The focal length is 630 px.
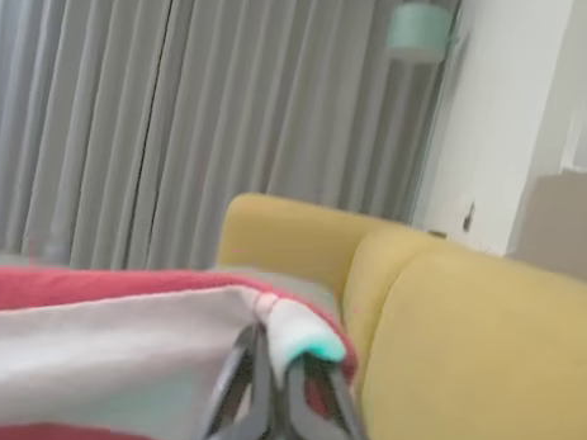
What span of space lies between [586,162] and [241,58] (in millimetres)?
2423

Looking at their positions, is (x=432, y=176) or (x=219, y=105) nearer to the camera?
(x=432, y=176)

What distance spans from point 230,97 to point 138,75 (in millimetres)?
541

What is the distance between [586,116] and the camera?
5.332 feet

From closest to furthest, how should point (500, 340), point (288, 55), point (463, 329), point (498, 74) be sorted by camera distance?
point (500, 340)
point (463, 329)
point (498, 74)
point (288, 55)

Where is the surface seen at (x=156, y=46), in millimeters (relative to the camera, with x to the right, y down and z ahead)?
(-783, -982, 3689)

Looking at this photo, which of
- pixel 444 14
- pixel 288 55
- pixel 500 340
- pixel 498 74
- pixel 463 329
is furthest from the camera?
pixel 288 55

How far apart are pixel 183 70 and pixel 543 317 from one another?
331.7 centimetres

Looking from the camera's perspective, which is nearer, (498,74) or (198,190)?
(498,74)

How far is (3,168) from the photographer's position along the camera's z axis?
12.202ft

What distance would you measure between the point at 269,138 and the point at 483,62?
1.388 meters

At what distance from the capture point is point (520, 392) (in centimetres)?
54.2

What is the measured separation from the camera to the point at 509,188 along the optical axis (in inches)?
71.41

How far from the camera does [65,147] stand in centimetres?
371.0

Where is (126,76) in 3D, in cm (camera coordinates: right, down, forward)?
(-96.5, -81.7, 369.6)

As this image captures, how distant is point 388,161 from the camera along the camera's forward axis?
3664 mm

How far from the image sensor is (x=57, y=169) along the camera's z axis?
3715 mm

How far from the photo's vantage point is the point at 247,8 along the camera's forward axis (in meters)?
3.677

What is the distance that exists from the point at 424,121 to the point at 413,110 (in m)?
0.081

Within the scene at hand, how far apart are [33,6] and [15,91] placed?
491 mm

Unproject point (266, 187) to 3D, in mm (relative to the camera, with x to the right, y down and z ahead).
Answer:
(-155, -184, 3676)

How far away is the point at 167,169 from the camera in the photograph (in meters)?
3.698
